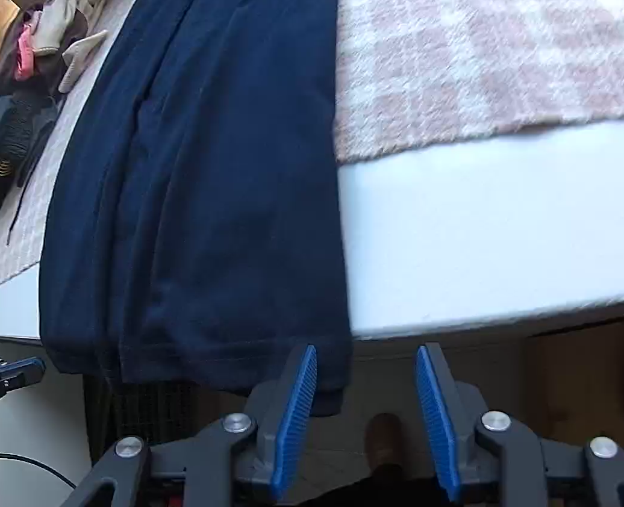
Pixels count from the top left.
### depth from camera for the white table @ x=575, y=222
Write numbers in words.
nine centimetres

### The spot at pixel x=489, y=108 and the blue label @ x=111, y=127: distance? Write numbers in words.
blue label not visible

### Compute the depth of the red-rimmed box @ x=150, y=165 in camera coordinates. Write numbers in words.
can't see any red-rimmed box

